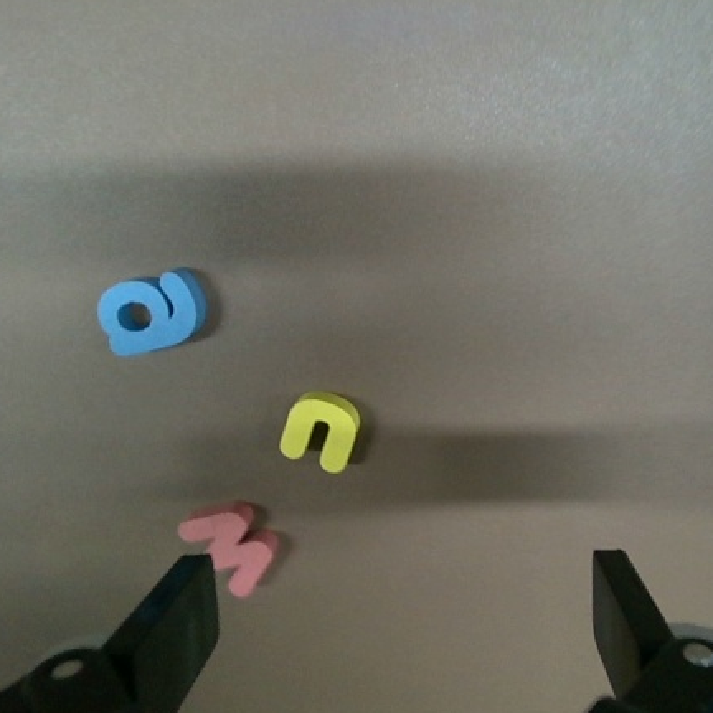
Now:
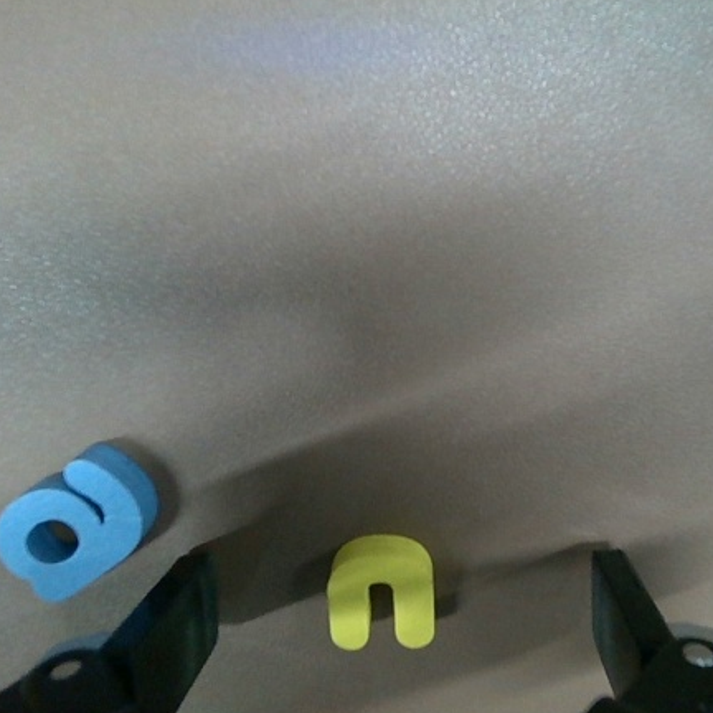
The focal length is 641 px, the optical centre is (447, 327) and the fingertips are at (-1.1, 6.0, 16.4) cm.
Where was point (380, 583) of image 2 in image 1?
[323, 421]
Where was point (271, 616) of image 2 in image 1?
[246, 420]
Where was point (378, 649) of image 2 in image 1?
[305, 466]
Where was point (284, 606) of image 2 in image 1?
[257, 416]
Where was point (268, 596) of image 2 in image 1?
[250, 405]
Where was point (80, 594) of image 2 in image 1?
[137, 358]
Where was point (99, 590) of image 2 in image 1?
[152, 359]
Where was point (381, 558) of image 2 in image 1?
[329, 406]
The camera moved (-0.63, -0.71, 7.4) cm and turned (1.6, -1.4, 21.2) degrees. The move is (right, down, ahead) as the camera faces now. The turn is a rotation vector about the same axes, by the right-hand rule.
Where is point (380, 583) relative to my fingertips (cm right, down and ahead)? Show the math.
Same point in image 1: (323, 421)
Lens distortion: small
Corrected for the turn = (323, 421) rotated by (-1.6, 1.4, -21.2) degrees = (384, 474)
Shift in y = 474 − 583 = -109 px
Pixels from centre = 474 − 327 = 147 px
Depth = (focal length × move down − pixels from centre × move ahead) ÷ shift = (641 × (-0.71) − 147 × 7.4) ÷ (-109) = (-455.11 − 1087.8) ÷ (-109) = -1542.91 ÷ (-109) = 14.2 cm
Right of the camera = (x − centre x) × depth ÷ focal length = (380 − 447) × 14.2 ÷ 641 = -1.5 cm
Down from the camera = (y − centre y) × depth ÷ focal length = (583 − 327) × 14.2 ÷ 641 = 5.7 cm
Offset = (right, down, depth) − fingertips = (-1.5, 5.7, 14.2) − (-1.1, 6.0, 16.4) = (-0.4, -0.3, -2.2) cm
Is that point where the fingertips would close? yes
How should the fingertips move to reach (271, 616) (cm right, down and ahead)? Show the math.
Same point in image 1: (246, 420)
Lens distortion: small
Corrected for the turn = (246, 420) rotated by (-1.6, 1.4, -21.2) degrees = (312, 501)
Shift in y = 501 − 616 = -115 px
Pixels from centre = 501 − 327 = 174 px
Depth = (focal length × move down − pixels from centre × move ahead) ÷ shift = (641 × (-0.71) − 174 × 7.4) ÷ (-115) = (-455.11 − 1287.6) ÷ (-115) = -1742.71 ÷ (-115) = 15.2 cm
Right of the camera = (x − centre x) × depth ÷ focal length = (271 − 447) × 15.2 ÷ 641 = -4.2 cm
Down from the camera = (y − centre y) × depth ÷ focal length = (616 − 327) × 15.2 ÷ 641 = 6.9 cm
Offset = (right, down, depth) − fingertips = (-4.2, 6.9, 15.2) − (-1.1, 6.0, 16.4) = (-3.1, 0.9, -1.2) cm
Is that point where the fingertips would close? maybe
